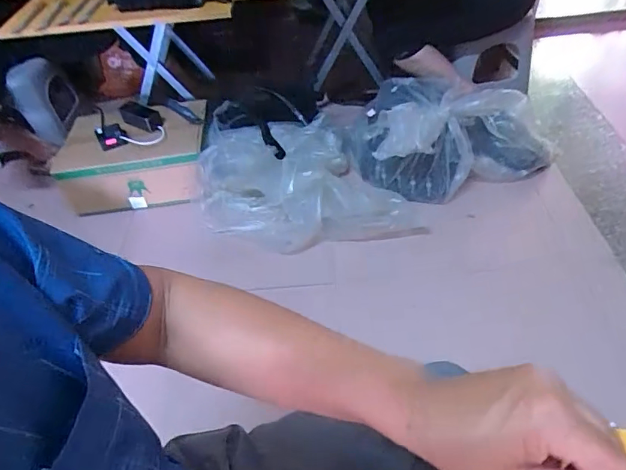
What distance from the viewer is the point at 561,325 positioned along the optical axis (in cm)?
104.0

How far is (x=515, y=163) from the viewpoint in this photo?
1.31 m

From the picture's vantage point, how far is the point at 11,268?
264 mm

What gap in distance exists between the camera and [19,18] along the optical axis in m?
1.14

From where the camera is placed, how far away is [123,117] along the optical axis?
136.5 cm

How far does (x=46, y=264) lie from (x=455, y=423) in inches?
10.51

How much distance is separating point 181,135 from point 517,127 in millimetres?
953

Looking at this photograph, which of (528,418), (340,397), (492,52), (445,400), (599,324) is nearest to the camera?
(528,418)

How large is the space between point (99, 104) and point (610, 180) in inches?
66.14

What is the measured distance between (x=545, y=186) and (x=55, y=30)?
1312 millimetres

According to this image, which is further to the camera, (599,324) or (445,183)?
(445,183)

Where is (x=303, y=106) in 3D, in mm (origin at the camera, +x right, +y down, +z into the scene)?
(-30, -395, 1404)

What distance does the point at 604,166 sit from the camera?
53.17 inches

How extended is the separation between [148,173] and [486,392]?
47.47 inches

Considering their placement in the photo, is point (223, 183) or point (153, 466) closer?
point (153, 466)

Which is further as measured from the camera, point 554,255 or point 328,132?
point 328,132

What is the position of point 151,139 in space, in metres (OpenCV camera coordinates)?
(-0.459, -0.270, 1.299)

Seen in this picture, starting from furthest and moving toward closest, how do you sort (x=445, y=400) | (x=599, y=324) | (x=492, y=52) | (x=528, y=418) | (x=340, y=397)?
(x=492, y=52)
(x=599, y=324)
(x=340, y=397)
(x=445, y=400)
(x=528, y=418)

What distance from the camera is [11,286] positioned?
0.857 feet

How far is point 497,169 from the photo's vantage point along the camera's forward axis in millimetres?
1329

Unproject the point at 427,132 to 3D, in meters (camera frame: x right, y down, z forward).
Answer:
(0.286, -0.255, 1.140)

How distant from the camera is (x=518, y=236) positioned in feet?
3.72

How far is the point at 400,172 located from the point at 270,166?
36.1cm
